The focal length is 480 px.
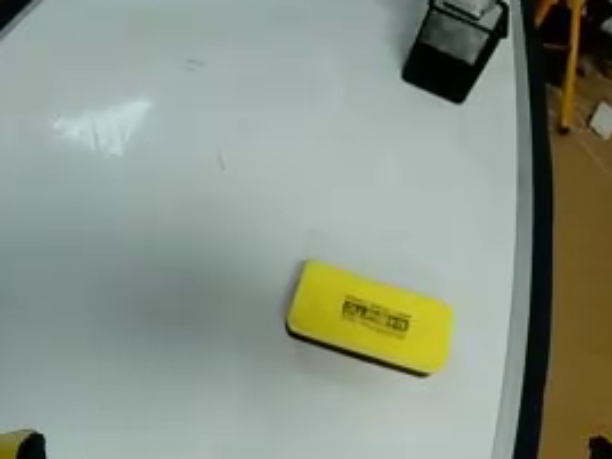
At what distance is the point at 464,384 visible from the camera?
0.320m

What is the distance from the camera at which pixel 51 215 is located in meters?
0.336

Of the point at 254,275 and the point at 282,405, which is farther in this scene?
the point at 254,275

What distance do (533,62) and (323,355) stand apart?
18.35 inches

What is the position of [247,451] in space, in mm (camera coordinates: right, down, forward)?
(-37, 138, 277)

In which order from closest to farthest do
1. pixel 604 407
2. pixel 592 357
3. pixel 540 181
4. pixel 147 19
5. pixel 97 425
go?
pixel 97 425, pixel 540 181, pixel 147 19, pixel 604 407, pixel 592 357

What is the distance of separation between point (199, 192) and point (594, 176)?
171.7cm

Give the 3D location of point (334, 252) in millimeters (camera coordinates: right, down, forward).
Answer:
(21, 17, 359)

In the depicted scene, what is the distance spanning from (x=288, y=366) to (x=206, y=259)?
3.78 inches

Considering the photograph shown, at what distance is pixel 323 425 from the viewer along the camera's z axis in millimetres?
293

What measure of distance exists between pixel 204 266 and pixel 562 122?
5.771 feet

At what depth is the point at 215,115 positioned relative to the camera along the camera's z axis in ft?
1.342

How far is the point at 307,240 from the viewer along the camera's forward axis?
360mm

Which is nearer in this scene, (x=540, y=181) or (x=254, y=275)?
(x=254, y=275)

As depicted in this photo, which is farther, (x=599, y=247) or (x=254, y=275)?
(x=599, y=247)

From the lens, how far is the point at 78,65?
418mm

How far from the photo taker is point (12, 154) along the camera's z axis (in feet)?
1.173

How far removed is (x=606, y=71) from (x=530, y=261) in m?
2.284

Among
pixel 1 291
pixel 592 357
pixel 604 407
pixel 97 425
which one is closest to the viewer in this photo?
pixel 97 425

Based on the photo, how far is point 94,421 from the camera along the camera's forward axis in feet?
0.883

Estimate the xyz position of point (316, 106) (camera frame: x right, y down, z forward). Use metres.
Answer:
(0.009, -0.113, 0.432)

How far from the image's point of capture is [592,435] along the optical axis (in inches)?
43.16

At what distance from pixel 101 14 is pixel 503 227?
468mm
